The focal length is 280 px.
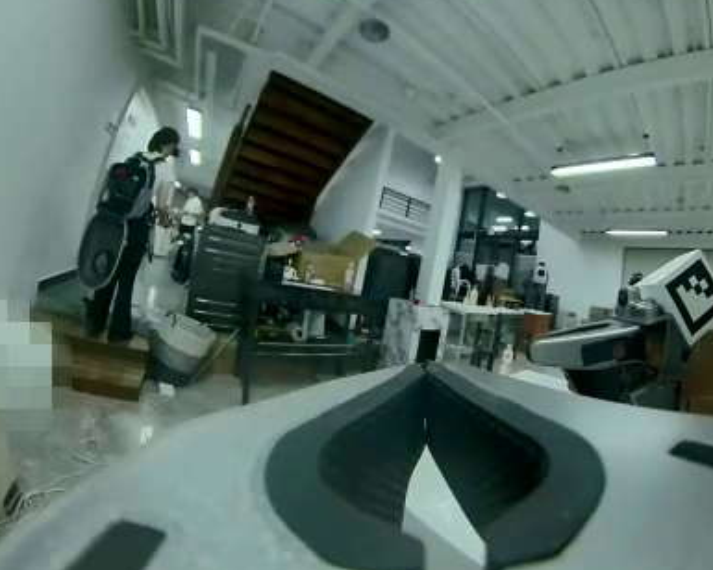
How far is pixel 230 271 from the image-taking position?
2261mm

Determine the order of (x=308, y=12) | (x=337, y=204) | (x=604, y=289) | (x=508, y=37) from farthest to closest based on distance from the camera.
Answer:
1. (x=604, y=289)
2. (x=337, y=204)
3. (x=308, y=12)
4. (x=508, y=37)

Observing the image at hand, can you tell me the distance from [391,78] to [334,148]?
1.224 m

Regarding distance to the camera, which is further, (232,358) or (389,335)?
(389,335)

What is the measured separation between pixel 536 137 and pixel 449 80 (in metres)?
1.309

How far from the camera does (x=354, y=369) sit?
9.233 feet

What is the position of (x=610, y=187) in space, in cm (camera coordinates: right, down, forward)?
(368.9, -129.0, 289.8)

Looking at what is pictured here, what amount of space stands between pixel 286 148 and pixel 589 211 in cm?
538.7

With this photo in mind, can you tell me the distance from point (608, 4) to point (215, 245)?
10.557ft

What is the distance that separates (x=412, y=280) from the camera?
347.5cm

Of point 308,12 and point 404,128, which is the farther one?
point 404,128

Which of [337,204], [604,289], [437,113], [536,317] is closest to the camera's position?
[437,113]

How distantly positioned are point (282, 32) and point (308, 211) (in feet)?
8.511

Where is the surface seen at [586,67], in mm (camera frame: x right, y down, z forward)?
(1690, -1595, 1245)

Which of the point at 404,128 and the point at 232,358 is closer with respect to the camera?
the point at 232,358

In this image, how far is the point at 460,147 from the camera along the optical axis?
3025 mm

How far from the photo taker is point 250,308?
1.834 meters

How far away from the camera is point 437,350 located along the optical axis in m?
2.734

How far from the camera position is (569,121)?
1.946m

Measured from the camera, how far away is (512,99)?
195.8 centimetres

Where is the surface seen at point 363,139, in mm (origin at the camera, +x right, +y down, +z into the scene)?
(46, -1828, 3251)

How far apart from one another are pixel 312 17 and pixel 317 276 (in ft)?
7.037

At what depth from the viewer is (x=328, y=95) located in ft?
7.797
